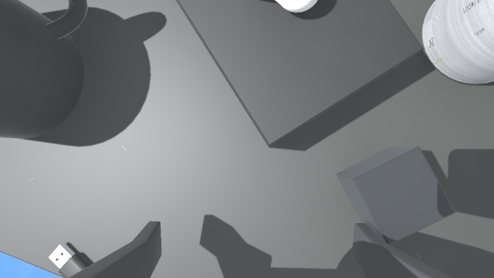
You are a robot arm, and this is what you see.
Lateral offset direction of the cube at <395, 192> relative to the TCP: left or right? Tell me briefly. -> Right, that's it.
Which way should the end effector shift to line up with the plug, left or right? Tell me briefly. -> Left for the plug.
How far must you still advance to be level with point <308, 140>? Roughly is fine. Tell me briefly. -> 4 cm.
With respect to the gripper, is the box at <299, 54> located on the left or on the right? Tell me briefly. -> Pretty sure it's right.
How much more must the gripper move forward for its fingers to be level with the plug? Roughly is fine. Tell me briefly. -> 3 cm in the pointing direction.
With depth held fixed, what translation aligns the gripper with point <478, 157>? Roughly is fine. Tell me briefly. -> 15 cm right and 4 cm up.
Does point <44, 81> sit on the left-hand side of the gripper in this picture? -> Yes.
